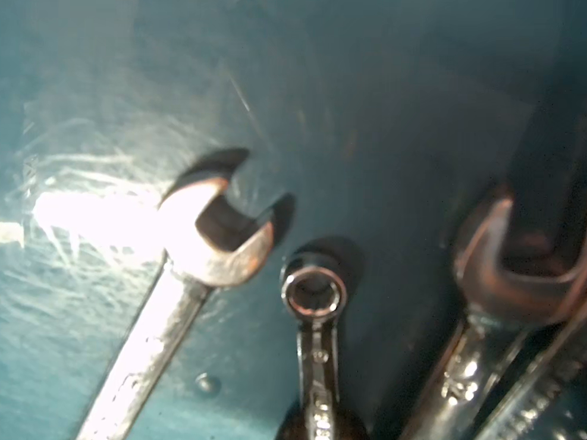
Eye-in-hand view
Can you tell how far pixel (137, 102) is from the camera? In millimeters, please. 65 mm
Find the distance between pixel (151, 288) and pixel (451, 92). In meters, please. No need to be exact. 0.06 m
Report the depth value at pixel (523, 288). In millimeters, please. 69 mm
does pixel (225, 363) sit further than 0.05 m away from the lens Yes
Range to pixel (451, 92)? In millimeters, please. 61 mm
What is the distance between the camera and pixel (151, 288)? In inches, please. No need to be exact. 3 in
